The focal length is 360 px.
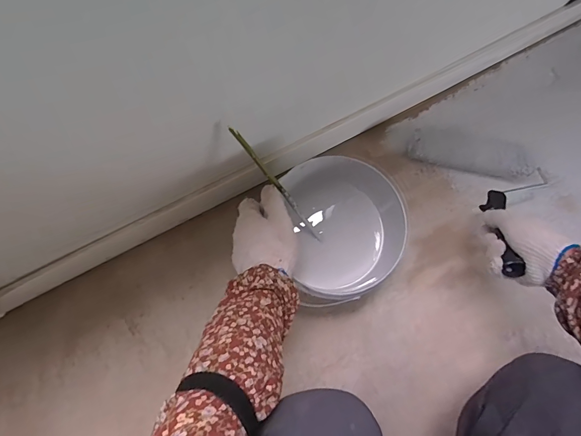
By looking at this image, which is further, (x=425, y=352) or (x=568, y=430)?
(x=425, y=352)

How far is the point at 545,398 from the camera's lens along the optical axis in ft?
1.258

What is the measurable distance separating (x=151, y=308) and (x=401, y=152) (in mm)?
547

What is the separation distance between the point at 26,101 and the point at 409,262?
29.46 inches

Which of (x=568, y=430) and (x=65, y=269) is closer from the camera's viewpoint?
(x=568, y=430)

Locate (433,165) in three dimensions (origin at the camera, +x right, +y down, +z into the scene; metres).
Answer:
(0.270, -0.100, 0.680)

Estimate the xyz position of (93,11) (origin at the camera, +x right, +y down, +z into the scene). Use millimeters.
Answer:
(-380, -400, 697)

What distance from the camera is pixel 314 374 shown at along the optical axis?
2.030 feet

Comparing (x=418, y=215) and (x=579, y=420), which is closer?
(x=579, y=420)

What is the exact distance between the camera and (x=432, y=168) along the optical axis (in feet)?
2.264

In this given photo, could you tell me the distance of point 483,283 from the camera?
0.646m

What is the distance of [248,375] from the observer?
305mm

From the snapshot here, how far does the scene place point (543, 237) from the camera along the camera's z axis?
0.449 meters

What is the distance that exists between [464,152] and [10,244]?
77.4 centimetres

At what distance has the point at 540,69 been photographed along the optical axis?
73.5cm

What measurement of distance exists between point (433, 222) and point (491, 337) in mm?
224

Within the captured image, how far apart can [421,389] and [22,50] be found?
0.918 metres

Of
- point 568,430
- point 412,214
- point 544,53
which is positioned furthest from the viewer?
point 544,53

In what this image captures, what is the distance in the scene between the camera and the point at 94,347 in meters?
0.628

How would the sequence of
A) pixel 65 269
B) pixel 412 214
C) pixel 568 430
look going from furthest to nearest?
pixel 412 214 → pixel 65 269 → pixel 568 430

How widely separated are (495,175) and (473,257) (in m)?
0.157

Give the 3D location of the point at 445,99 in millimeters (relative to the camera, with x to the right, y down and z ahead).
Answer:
(310, -237, 722)

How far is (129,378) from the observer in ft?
2.000
